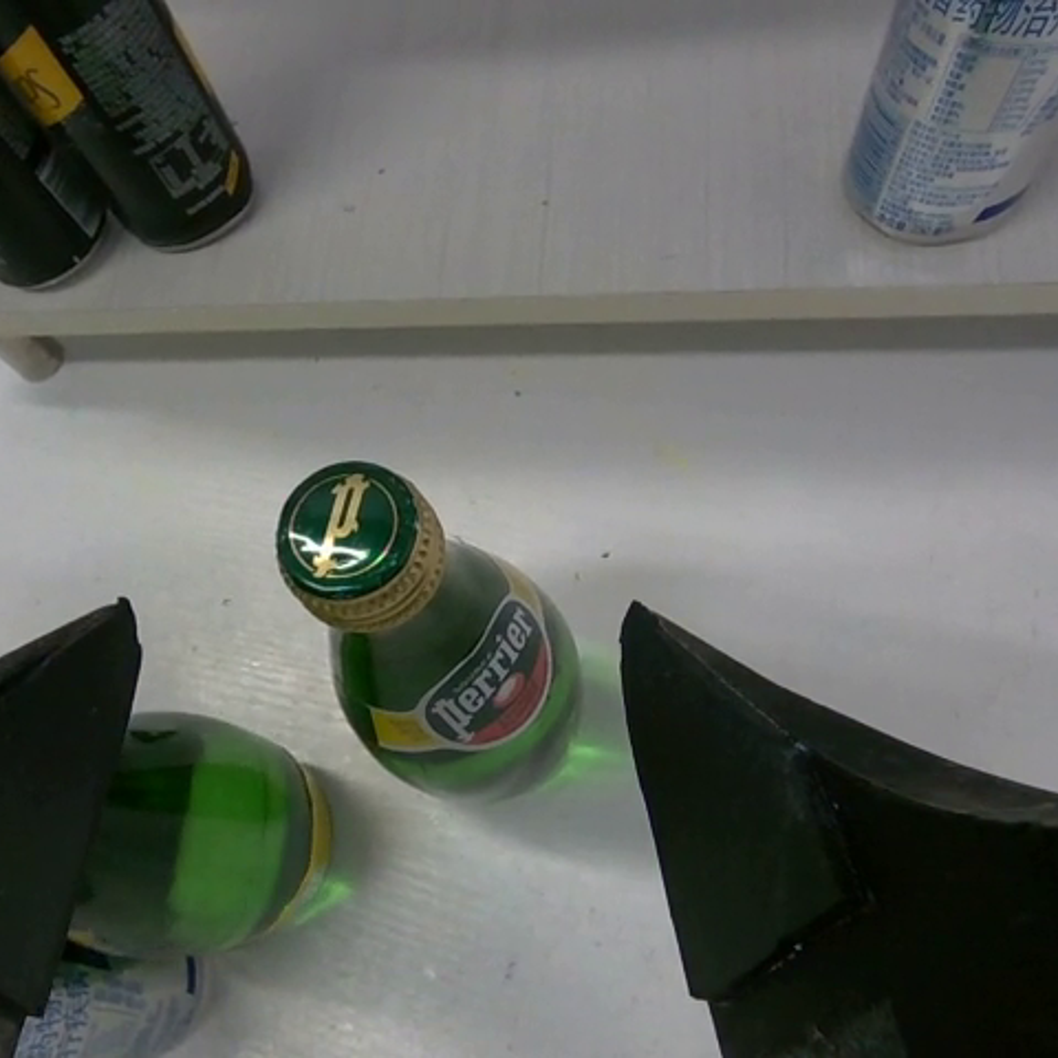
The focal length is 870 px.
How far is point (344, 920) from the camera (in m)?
0.296
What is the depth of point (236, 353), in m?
0.394
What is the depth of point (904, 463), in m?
0.311
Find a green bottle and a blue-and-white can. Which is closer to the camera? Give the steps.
Green bottle: at (455, 655), depth ≈ 17.8 cm
Blue-and-white can: at (973, 87), depth ≈ 21.7 cm
Comparison: 17.8 < 21.7
Closer: green bottle
